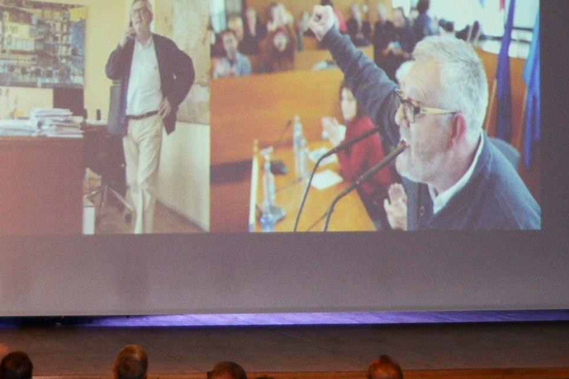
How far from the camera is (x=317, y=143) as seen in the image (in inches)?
323

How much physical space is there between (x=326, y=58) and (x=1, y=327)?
9.89 feet

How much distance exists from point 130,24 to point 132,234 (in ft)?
4.66

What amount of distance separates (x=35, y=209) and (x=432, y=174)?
2.76 metres

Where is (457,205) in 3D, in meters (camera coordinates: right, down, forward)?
(1.21, 0.11, 8.53)

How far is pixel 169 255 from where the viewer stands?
809 cm

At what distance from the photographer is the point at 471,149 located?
8.48m

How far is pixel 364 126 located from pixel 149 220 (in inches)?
63.7

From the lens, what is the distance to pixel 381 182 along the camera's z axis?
835cm

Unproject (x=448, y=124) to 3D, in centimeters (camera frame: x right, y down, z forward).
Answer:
(114, -45, 843)

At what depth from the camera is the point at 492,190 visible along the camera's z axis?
860cm

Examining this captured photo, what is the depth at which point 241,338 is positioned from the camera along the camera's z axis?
7.98 m

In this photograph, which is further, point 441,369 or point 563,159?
point 563,159

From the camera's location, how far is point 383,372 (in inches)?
185

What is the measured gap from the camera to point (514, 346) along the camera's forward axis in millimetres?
7893

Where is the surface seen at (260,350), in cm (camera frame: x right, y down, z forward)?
(-15, 101, 746)

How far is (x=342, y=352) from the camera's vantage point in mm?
7512

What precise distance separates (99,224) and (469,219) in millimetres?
2623

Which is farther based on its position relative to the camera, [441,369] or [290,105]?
[290,105]

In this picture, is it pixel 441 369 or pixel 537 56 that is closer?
pixel 441 369

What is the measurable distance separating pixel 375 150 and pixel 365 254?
74cm
